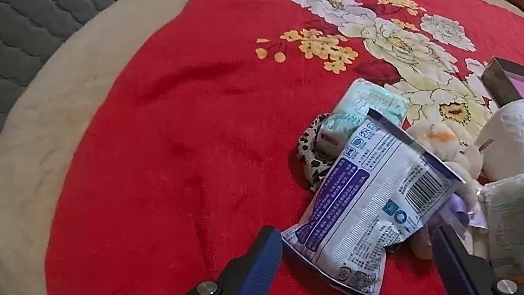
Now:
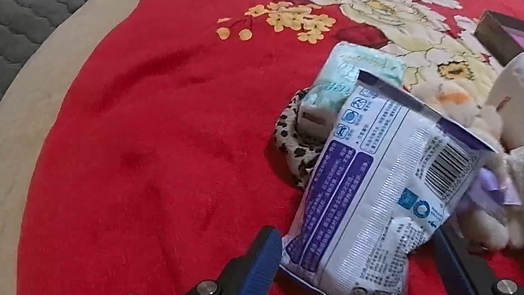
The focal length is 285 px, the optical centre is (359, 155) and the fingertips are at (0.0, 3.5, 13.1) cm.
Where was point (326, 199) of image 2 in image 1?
[331, 199]
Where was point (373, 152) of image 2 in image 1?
[370, 170]
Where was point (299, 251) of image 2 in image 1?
[306, 234]
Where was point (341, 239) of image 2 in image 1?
[338, 230]
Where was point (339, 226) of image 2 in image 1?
[338, 220]
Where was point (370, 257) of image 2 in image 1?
[357, 246]
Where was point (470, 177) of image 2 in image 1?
[442, 199]
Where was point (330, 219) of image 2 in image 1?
[332, 213]
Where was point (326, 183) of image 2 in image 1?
[333, 187]
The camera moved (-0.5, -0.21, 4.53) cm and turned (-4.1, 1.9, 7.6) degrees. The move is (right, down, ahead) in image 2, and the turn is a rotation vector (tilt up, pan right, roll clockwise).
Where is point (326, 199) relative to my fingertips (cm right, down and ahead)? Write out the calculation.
Same point in image 1: (331, 199)
Lens distortion: too large to triangulate
Depth ~ 11.6 cm
Right of the camera = (x - centre x) * depth / focal length = (326 - 359) * 11.6 / 285 = -1.3 cm
Down from the camera = (y - centre y) * depth / focal length = (199 - 155) * 11.6 / 285 = 1.8 cm
Offset = (right, down, depth) - fingertips = (-1.3, 1.8, 11.6) - (0.0, 3.5, 13.1) = (-1.3, -1.7, -1.5) cm
Between the fingers? no
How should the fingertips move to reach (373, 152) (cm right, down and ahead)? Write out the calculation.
Same point in image 1: (370, 170)
Lens distortion: small
Corrected for the turn = (370, 170) rotated by (4.1, -1.9, -7.6) degrees = (361, 149)
Shift in x = 361 - 373 = -12 px
Pixels from centre = 361 - 359 = 2 px
Depth = (focal length * move right - pixels from centre * move ahead) / shift = (285 * (-0.5) - 2 * 4.53) / (-12) = (-142.5 - 9.06) / (-12) = -151.56 / (-12) = 12.6 cm
Right of the camera = (x - centre x) * depth / focal length = (373 - 359) * 12.6 / 285 = 0.6 cm
Down from the camera = (y - centre y) * depth / focal length = (152 - 155) * 12.6 / 285 = -0.1 cm
Offset = (right, down, depth) - fingertips = (0.6, -0.1, 12.6) - (0.0, 3.5, 13.1) = (0.6, -3.6, -0.5) cm
Between the fingers? no
